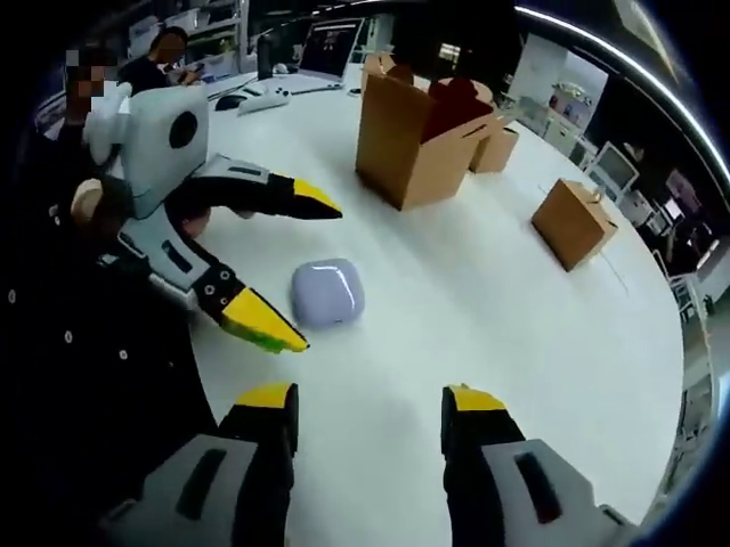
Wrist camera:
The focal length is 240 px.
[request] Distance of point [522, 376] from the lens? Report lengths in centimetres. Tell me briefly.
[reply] By my estimate, point [522, 376] is 16.0cm from the camera.
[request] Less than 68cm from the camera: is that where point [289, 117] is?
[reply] yes
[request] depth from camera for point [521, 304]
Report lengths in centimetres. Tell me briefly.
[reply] The depth of point [521, 304] is 20.1cm.
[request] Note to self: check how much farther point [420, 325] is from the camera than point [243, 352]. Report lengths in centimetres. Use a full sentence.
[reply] The depth of point [420, 325] minus the depth of point [243, 352] comes out to 3.0cm.
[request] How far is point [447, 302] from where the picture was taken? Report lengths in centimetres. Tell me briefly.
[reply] In this image, the depth of point [447, 302] is roughly 19.3cm.
